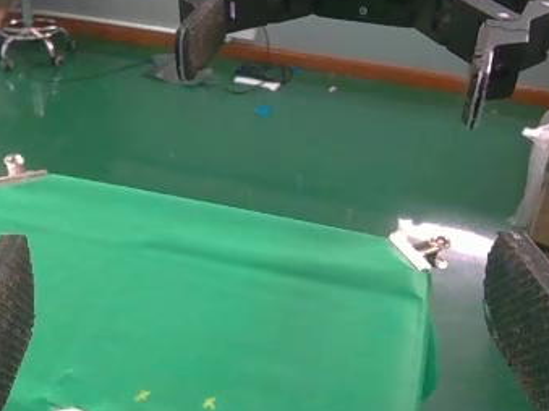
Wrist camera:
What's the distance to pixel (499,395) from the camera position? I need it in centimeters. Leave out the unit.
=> 164.6
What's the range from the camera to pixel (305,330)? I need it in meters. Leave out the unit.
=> 0.750
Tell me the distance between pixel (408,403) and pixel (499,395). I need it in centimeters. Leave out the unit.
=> 107.3
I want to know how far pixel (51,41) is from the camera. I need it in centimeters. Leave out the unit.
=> 324.7
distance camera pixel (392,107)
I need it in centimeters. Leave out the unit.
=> 305.8
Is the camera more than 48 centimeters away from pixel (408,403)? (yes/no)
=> yes
